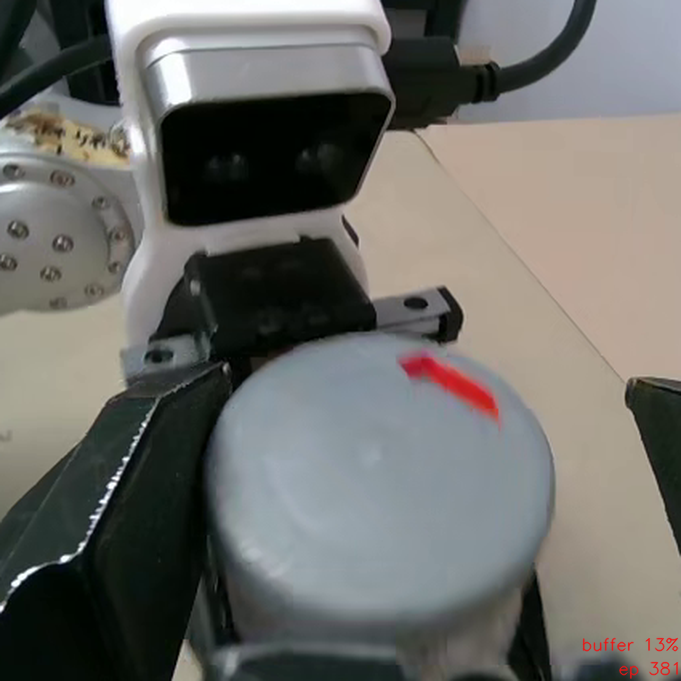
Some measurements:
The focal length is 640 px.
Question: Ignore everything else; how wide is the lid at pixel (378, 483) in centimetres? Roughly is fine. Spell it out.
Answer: five centimetres

